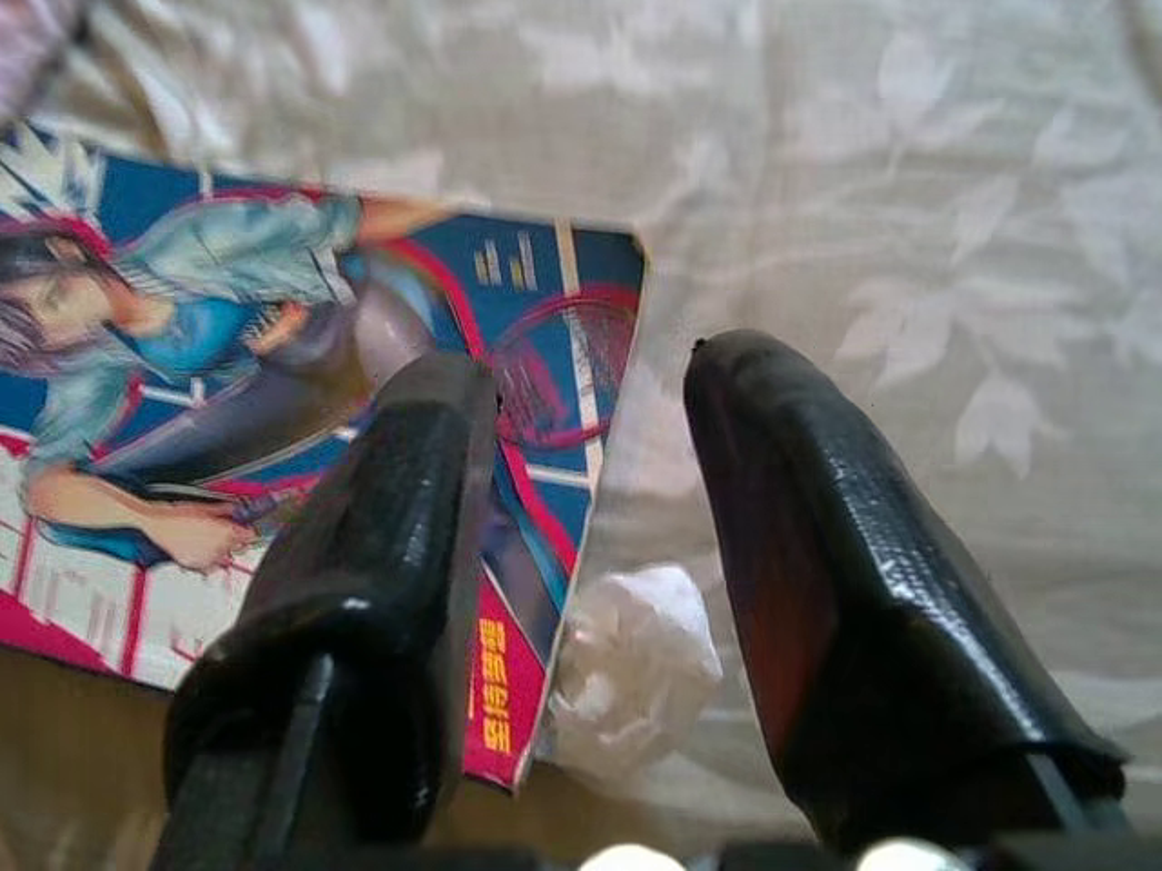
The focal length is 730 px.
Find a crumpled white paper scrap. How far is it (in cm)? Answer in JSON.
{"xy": [630, 668], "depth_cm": 16.5}
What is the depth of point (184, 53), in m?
0.26
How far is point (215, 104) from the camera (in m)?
0.25
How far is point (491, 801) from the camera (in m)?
0.17
